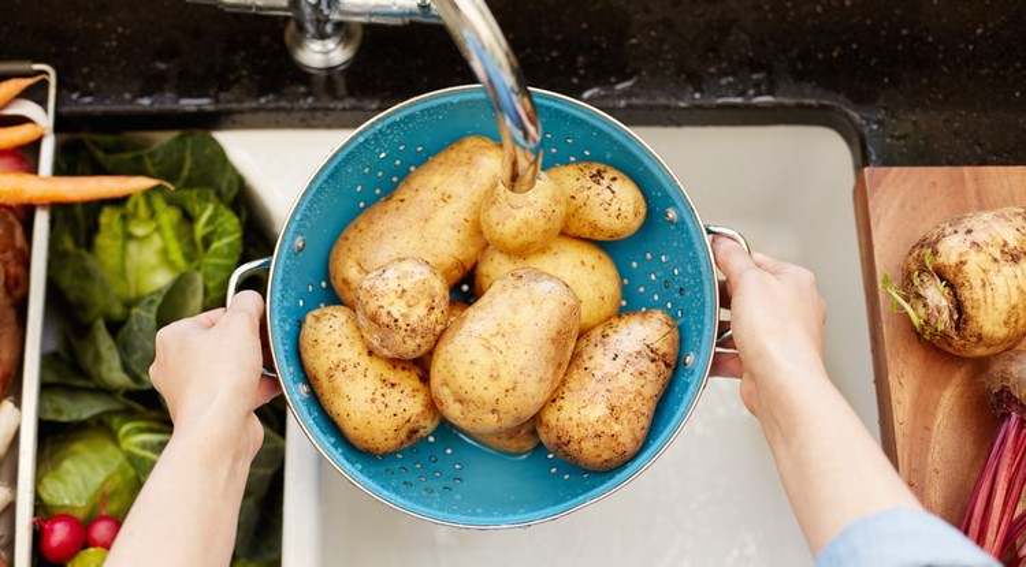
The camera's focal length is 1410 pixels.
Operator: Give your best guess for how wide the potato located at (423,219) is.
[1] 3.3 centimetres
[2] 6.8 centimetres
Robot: 2
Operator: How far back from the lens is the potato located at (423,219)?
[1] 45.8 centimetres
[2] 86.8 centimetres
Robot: 2
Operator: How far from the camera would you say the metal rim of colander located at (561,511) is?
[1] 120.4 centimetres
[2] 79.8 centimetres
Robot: 2
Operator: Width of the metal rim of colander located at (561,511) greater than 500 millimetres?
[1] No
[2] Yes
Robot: 1
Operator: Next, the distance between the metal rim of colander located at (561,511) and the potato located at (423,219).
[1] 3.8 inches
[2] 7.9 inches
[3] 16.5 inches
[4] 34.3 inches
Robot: 2
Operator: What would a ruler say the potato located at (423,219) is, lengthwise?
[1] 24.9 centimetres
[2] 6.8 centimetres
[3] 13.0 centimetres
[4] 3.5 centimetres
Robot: 3
